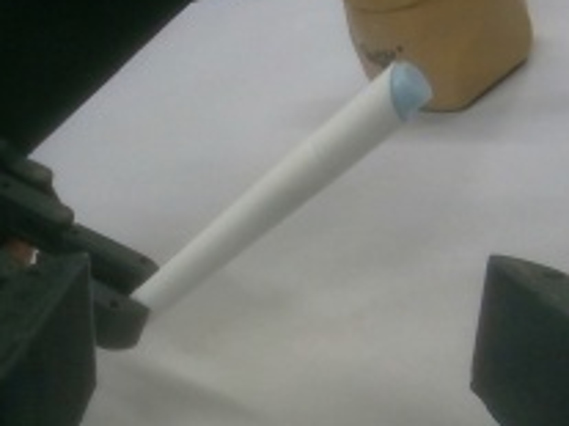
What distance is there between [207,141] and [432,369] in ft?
0.794

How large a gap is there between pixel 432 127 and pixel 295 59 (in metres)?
0.162

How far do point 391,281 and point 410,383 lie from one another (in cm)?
4.7

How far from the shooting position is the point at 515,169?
0.249 m

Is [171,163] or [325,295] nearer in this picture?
[325,295]

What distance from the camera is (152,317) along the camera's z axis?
20.4cm

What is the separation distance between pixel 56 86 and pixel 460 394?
1186 millimetres

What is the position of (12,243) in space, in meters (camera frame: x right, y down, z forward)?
(-0.106, 0.012, 0.224)

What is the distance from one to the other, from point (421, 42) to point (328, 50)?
0.146 m

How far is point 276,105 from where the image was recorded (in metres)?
0.386

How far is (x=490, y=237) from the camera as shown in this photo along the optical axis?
0.228 m

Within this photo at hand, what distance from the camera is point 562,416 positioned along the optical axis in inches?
3.19

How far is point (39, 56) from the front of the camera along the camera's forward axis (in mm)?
1178

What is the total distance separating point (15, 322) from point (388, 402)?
146mm

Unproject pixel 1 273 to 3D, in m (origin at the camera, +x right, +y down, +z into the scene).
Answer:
(-0.093, 0.020, 0.187)

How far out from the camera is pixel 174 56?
55.6 centimetres

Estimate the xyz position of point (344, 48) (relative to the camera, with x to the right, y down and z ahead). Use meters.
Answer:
(0.038, -0.107, 0.404)

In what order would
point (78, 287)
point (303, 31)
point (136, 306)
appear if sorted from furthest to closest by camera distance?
point (303, 31)
point (136, 306)
point (78, 287)

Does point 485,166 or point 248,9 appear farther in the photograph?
point 248,9

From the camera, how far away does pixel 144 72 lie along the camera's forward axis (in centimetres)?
55.9

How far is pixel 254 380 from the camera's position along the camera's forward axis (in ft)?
0.736

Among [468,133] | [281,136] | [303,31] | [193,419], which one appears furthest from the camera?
[303,31]

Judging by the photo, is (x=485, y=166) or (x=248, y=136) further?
(x=248, y=136)
